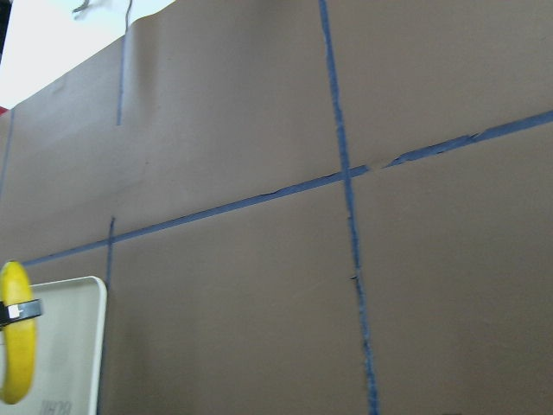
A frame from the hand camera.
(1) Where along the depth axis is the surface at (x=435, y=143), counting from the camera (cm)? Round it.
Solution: 39 centimetres
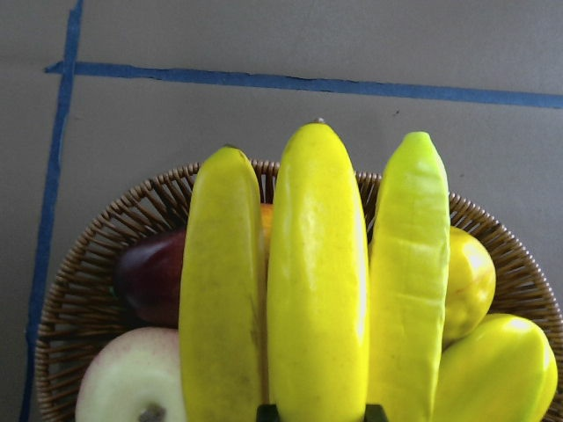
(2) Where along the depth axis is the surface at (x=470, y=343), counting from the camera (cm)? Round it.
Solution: 22 centimetres
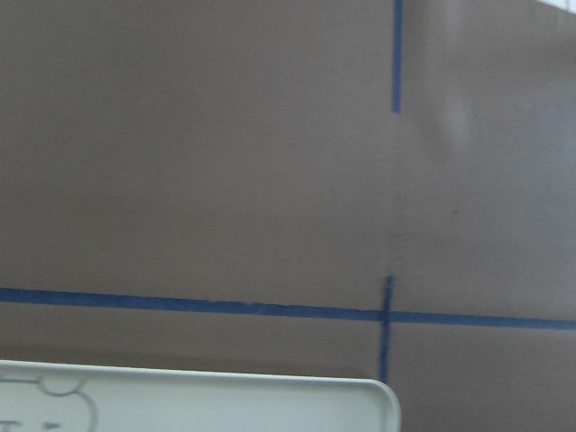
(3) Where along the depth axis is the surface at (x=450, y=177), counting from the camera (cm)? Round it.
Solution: 43 centimetres
